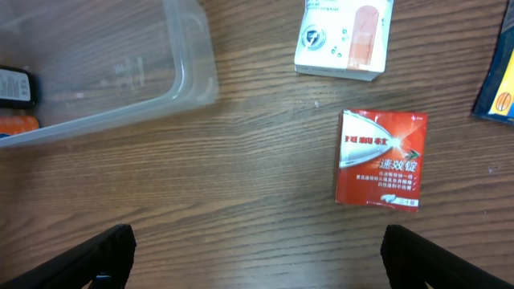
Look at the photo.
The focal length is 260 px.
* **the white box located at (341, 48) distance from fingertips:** 19 cm.
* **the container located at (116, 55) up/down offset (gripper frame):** Up: 4 cm.
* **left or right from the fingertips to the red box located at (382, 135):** Right.
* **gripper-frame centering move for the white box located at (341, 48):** Right: 7 cm, then up: 5 cm.
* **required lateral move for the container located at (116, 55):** Left.
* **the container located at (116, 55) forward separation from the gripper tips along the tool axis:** 26 cm.
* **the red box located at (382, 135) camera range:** 23 cm.
